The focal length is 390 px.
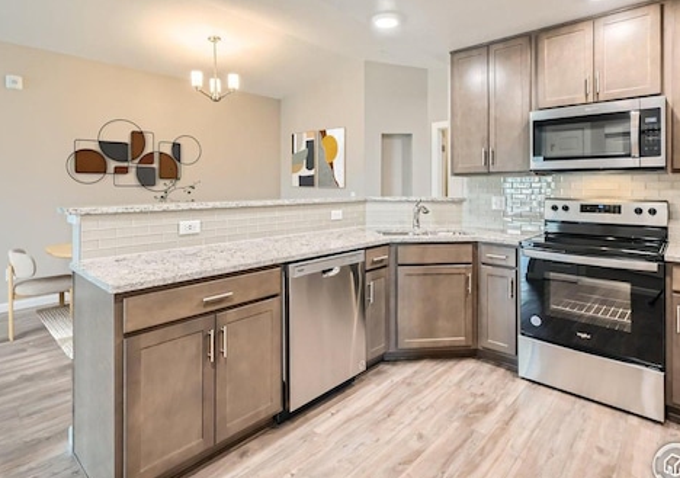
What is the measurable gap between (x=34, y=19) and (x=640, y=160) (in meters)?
5.36

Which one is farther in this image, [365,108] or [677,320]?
[365,108]

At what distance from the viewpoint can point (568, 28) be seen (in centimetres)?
241

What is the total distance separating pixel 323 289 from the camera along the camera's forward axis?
7.49 feet

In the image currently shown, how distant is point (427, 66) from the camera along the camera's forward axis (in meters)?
5.55

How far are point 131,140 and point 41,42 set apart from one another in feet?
4.38

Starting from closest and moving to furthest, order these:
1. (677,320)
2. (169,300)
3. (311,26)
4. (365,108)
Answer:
(169,300)
(677,320)
(311,26)
(365,108)

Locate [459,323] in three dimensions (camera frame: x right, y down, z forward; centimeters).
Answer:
(87, 59, 280)

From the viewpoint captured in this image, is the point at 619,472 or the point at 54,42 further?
the point at 54,42

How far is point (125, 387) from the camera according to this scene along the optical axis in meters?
1.57

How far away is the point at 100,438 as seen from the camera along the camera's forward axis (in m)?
1.69

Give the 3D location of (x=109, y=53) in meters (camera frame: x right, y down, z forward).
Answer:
(-2.72, -2.24, 4.72)

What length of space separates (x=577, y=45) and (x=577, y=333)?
1837 millimetres

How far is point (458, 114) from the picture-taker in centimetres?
302

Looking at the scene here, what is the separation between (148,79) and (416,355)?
4974 millimetres

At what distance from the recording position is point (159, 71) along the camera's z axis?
5.37 m

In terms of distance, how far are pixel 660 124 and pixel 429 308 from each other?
1.80m

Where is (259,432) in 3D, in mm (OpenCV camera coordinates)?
(-401, 979, 2136)

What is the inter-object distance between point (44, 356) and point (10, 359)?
0.69ft

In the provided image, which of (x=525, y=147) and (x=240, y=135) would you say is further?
(x=240, y=135)

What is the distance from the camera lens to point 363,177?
575cm

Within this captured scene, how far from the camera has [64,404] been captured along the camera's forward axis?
2.52 m

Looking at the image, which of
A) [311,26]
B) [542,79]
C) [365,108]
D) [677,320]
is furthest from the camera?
[365,108]
